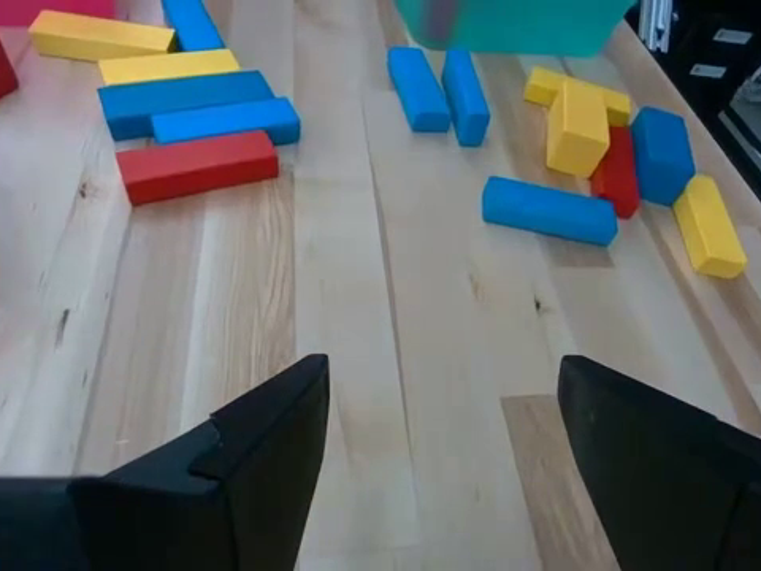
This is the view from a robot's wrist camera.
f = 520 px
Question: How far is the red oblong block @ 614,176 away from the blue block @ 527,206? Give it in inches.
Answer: 2.8in.

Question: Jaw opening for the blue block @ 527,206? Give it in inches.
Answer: 1.0in.

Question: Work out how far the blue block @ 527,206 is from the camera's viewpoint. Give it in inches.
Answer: 11.2in.

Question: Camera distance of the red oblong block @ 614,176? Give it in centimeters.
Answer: 31.3cm.

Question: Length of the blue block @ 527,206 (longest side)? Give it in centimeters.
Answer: 7.8cm.

